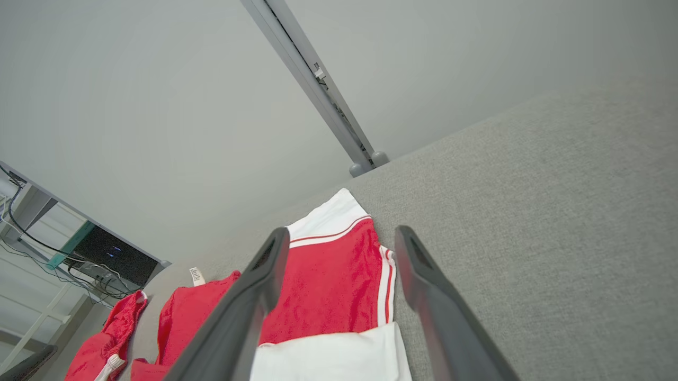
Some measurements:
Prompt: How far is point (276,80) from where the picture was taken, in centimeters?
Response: 58.4cm

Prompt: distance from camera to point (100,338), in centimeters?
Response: 49.3cm

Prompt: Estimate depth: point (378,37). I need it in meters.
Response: 0.516m

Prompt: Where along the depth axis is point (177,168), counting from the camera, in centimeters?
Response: 77.4cm

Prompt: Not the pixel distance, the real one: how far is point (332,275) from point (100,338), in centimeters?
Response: 53.9cm

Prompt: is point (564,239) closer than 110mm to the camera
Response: No

